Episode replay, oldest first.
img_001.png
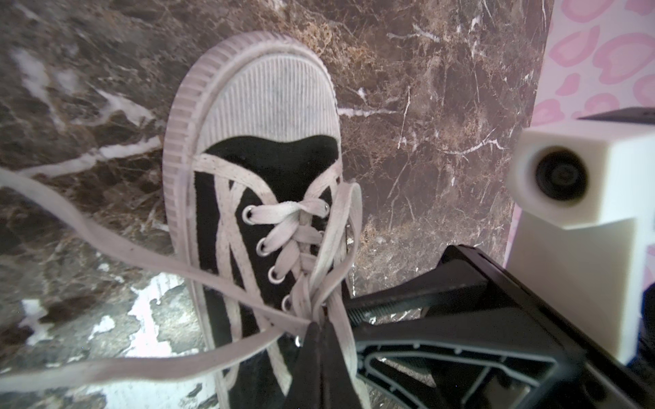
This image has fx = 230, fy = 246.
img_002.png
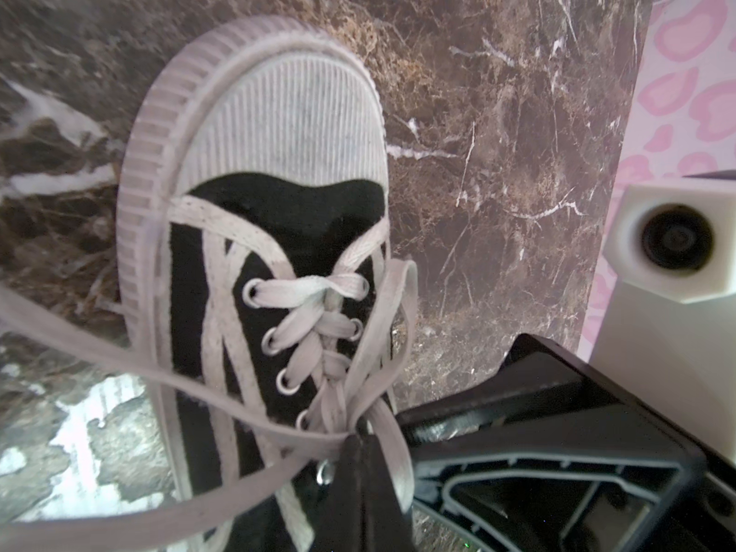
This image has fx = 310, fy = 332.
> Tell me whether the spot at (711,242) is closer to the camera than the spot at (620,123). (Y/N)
Y
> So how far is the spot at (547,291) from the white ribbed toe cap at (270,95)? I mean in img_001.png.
6.1 inches
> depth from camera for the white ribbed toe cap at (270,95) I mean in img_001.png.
4.1 inches
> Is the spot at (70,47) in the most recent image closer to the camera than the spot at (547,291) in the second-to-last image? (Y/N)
Y
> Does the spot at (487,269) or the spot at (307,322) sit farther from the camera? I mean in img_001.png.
the spot at (487,269)
